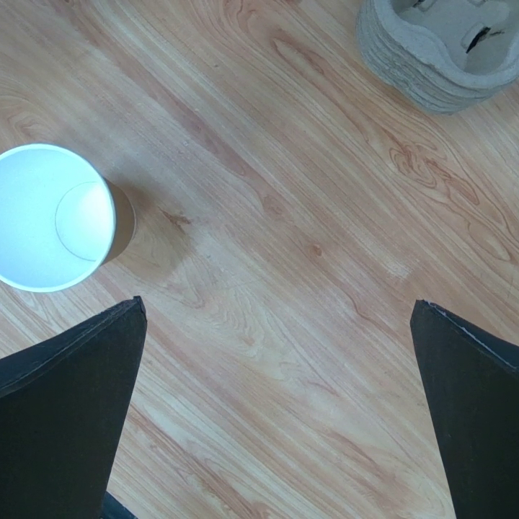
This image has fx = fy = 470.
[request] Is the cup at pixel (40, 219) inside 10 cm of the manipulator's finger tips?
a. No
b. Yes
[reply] a. No
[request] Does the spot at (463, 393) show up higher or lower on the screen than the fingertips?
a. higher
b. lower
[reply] b. lower
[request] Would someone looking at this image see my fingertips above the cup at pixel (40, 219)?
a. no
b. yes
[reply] a. no
